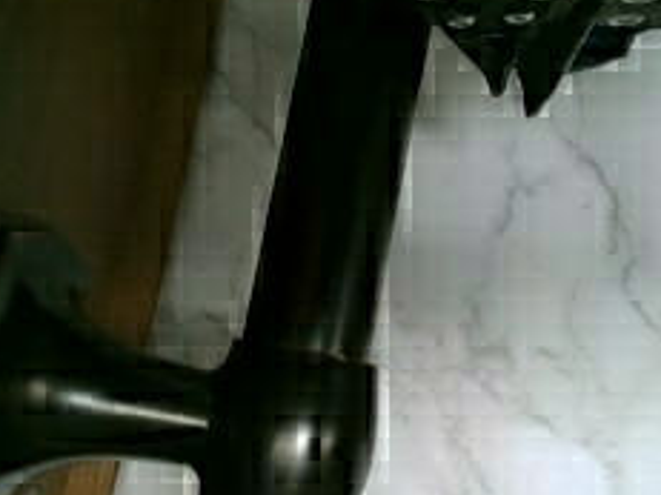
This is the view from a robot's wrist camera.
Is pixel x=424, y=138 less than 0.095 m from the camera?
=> no
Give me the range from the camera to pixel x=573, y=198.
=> 0.224 m
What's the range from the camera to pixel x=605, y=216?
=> 0.223 m
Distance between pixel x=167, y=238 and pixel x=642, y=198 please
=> 0.120 m
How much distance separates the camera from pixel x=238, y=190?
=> 0.224 m
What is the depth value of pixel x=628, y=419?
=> 0.215 m
